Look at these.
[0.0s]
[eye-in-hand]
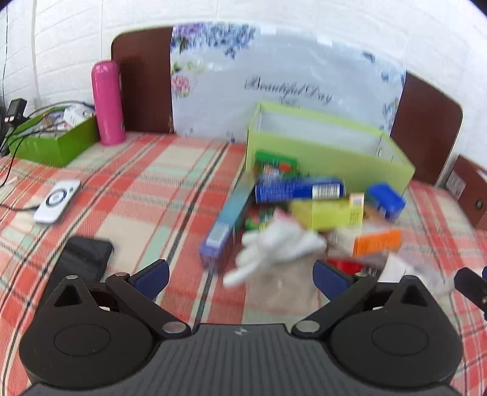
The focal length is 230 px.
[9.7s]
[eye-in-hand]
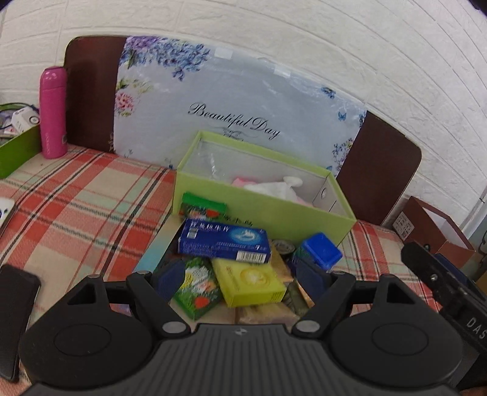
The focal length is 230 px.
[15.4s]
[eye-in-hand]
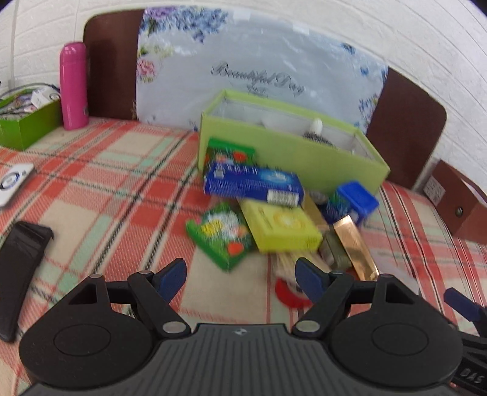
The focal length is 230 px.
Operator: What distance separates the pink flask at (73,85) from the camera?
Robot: 0.318 m, roughly.
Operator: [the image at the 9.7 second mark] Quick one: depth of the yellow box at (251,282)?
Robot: Around 0.243 m.
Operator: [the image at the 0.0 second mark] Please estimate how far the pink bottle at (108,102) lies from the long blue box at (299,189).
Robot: About 0.426 m.
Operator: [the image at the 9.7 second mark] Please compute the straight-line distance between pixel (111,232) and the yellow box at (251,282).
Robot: It's about 0.203 m.
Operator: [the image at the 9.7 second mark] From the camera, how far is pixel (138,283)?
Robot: It's 0.085 m away.
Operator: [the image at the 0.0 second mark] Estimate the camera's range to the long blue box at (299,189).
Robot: About 0.278 m from the camera.
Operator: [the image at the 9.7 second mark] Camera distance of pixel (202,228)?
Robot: That's 0.278 m.
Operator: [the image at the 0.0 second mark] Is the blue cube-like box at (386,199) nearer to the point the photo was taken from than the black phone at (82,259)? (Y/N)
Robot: N.
